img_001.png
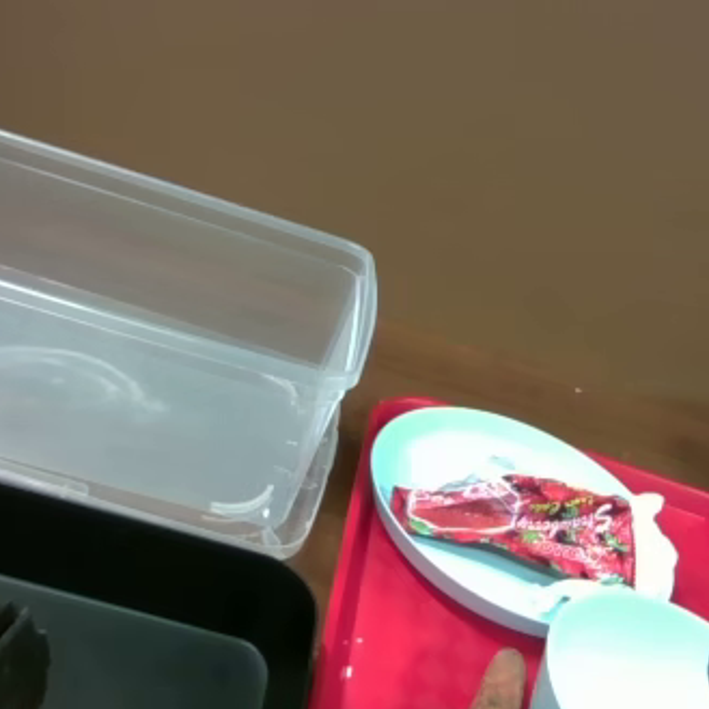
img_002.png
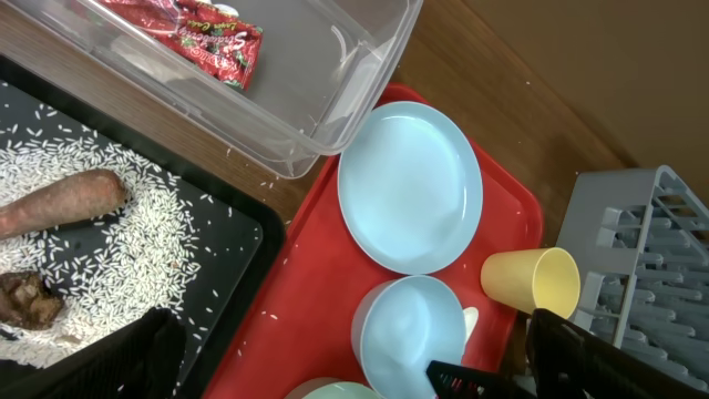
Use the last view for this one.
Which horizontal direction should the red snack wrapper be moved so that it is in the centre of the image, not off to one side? Right
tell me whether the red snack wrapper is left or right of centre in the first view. Right
